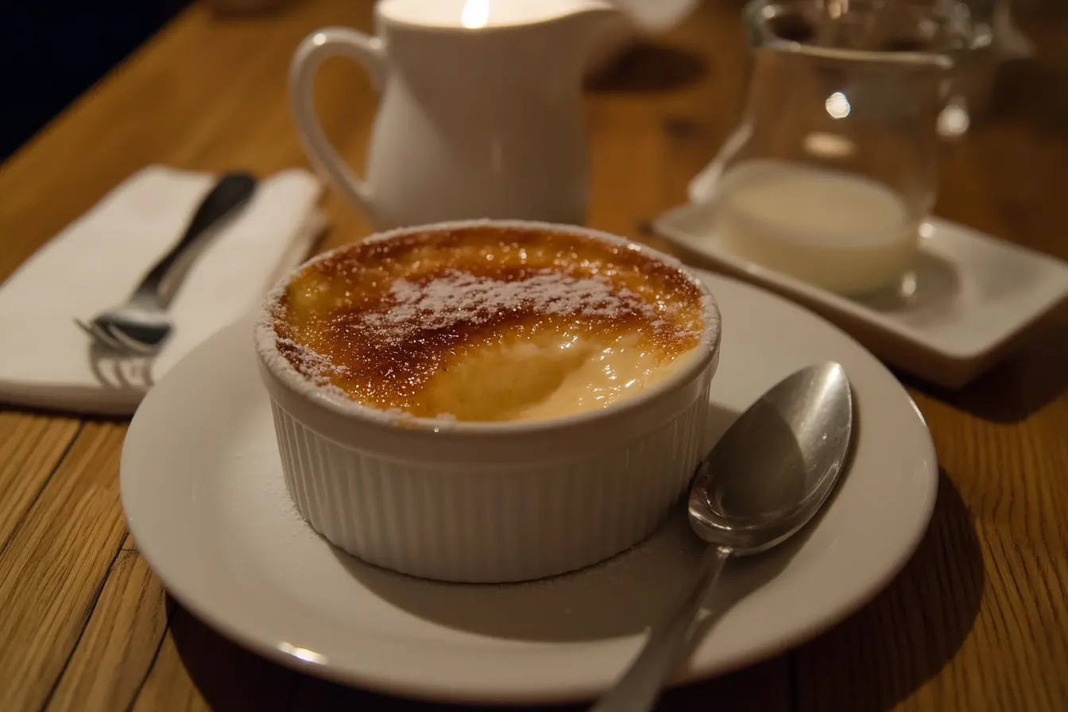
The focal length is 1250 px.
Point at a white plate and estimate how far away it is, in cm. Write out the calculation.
Position in the image: (505, 628)
Edge pixels: (146, 551), (928, 519)
Apparent size = √((928 - 146)² + (551 - 519)²) = 783 px
True size ≈ 16.1 cm
Depth = focal length × true size / apparent size = 1250 × 16.1 / 783 = 25.7 cm
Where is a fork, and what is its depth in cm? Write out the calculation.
Position in the image: (148, 295)
Edge pixels: (110, 348), (247, 173)
Apparent size = √((247 - 110)² + (348 - 173)²) = 222 px
True size ≈ 6.2 cm
Depth = focal length × true size / apparent size = 1250 × 6.2 / 222 = 34.9 cm
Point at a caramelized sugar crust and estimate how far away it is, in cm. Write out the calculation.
Position in the image: (472, 308)
Edge pixels: (276, 328), (696, 289)
Apparent size = √((696 - 276)² + (328 - 289)²) = 422 px
True size ≈ 10.0 cm
Depth = focal length × true size / apparent size = 1250 × 10.0 / 422 = 29.6 cm
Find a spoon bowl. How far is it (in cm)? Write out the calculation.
Position in the image: (775, 463)
Edge pixels: (713, 543), (845, 372)
Apparent size = √((845 - 713)² + (543 - 372)²) = 216 px
True size ≈ 4.9 cm
Depth = focal length × true size / apparent size = 1250 × 4.9 / 216 = 28.4 cm
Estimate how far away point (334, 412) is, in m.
0.254
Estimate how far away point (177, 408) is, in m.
0.293
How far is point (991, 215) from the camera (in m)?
0.438
